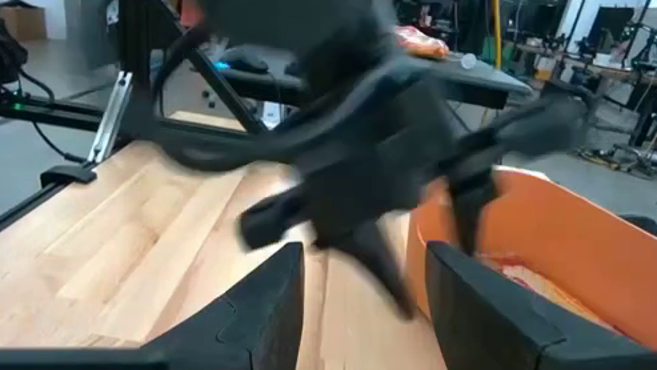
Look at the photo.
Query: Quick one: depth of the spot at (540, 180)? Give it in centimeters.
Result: 48.2 centimeters.
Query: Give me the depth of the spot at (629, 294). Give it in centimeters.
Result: 39.5 centimeters.
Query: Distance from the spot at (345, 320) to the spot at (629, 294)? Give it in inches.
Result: 10.4 inches.
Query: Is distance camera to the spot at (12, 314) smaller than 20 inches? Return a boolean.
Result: True
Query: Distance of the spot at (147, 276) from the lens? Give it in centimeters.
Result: 40.3 centimeters.
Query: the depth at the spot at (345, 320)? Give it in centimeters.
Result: 39.5 centimeters.
